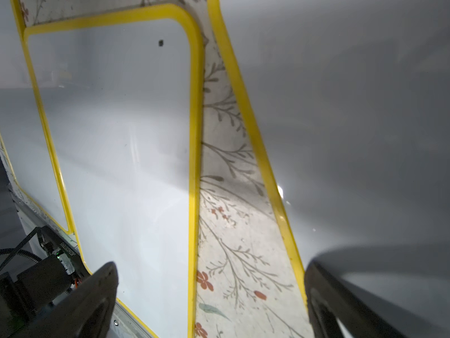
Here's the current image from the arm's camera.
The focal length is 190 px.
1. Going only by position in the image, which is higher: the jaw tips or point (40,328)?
In the image, the jaw tips appear higher than point (40,328).
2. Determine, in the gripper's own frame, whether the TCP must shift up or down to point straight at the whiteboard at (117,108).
Shift up.
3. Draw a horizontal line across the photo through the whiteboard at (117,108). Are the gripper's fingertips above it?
No.
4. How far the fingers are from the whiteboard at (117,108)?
126 mm away.
